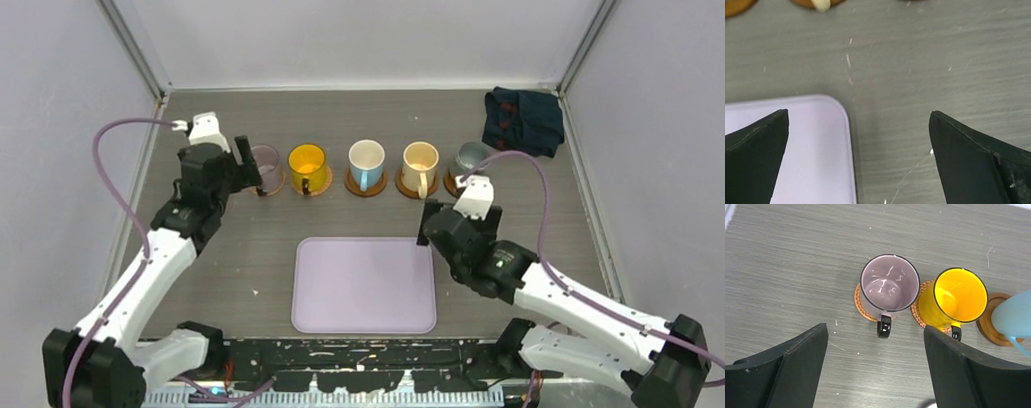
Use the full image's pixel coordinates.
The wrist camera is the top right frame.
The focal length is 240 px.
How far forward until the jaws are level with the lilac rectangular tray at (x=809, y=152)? 4.0 centimeters.
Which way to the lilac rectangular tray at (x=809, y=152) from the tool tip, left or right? Left.
